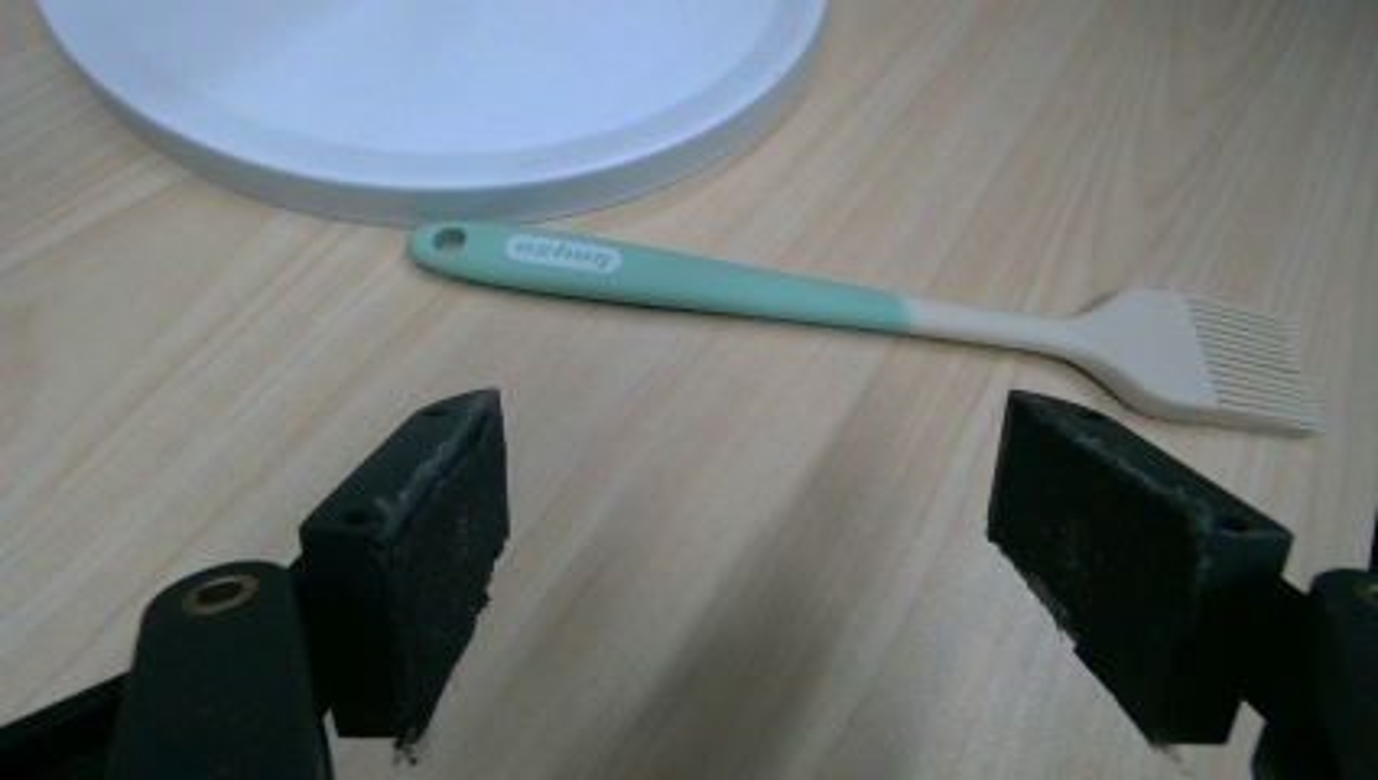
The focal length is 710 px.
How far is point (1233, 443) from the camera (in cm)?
15.6
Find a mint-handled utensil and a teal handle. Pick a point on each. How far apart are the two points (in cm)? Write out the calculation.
Mint-handled utensil: at (1187, 355), depth ≈ 15.7 cm
Teal handle: at (505, 255), depth ≈ 14.9 cm
Offset across the image ≈ 15.2 cm
Depth offset = 15.7 − 14.9 = 0.8 cm
Total distance = √(offset across the image² + depth offset²) = √(15.2² + 0.8²) = 15.2 cm
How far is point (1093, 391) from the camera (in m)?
0.16
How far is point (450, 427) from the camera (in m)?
0.08
